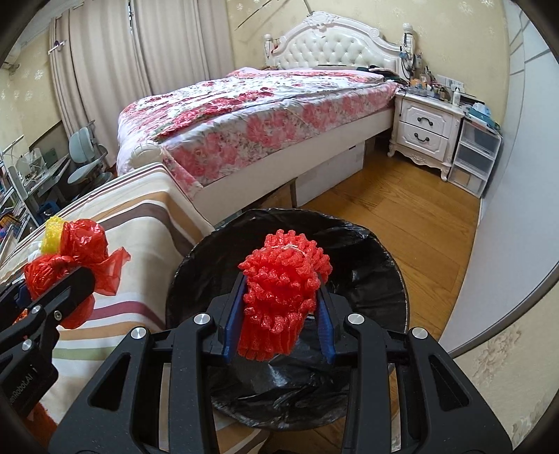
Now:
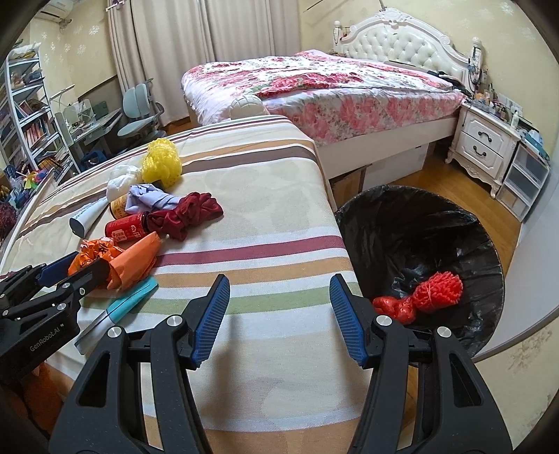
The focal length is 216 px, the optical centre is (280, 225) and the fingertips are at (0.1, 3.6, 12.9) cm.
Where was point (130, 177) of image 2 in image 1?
[39, 252]
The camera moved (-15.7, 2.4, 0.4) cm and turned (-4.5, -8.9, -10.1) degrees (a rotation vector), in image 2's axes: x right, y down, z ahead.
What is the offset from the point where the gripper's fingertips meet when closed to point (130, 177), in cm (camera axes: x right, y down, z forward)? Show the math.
Match in image 1: (39, 252)
Lens distortion: too large to triangulate
Estimated depth: about 21.9 cm
Right of the camera: about -18.8 cm
Down from the camera: about -6.0 cm
From the fingertips = (right, down, depth) - fingertips = (-18.8, -6.0, 21.9) - (0.1, 3.6, 12.9) = (-18.9, -9.6, 9.0) cm
Is that point where the fingertips would close? no
